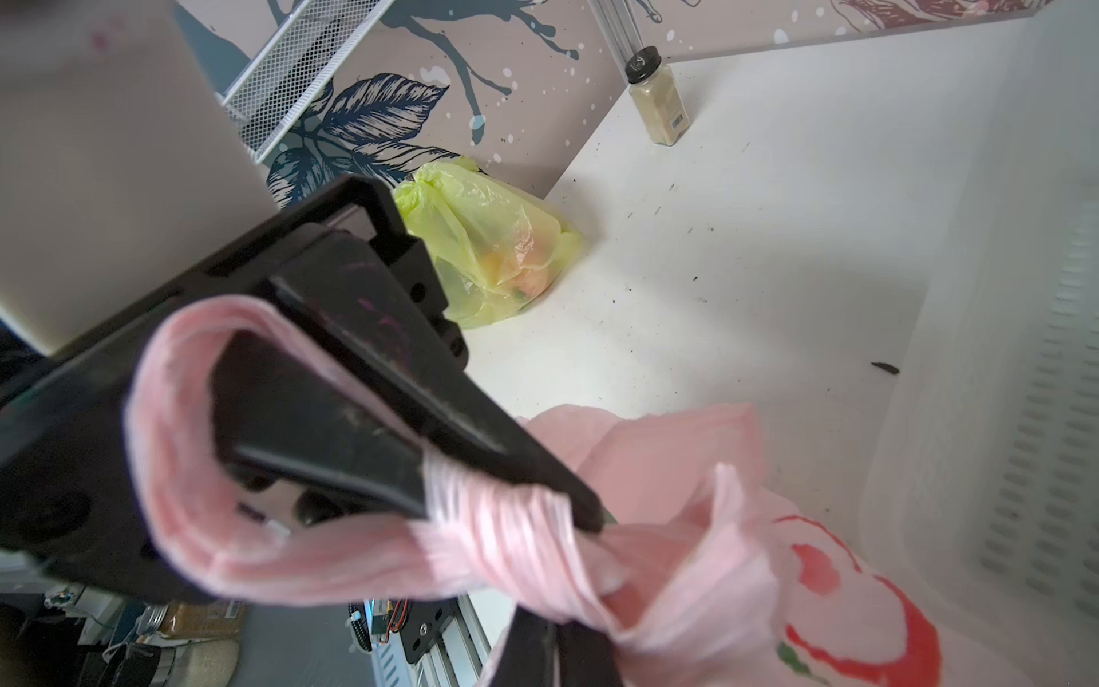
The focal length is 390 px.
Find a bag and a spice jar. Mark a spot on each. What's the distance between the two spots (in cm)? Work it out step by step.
Bag: pixel (501, 244), depth: about 49.0 cm
Spice jar: pixel (654, 91), depth: about 47.5 cm
Offset across the image: about 25.6 cm
Depth offset = 49.0 - 47.5 = 1.5 cm
Distance = sqrt(offset across the image^2 + depth offset^2) = sqrt(25.6^2 + 1.5^2) = 25.6 cm
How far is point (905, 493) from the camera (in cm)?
17.0
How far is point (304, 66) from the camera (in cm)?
44.5
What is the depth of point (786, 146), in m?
0.419
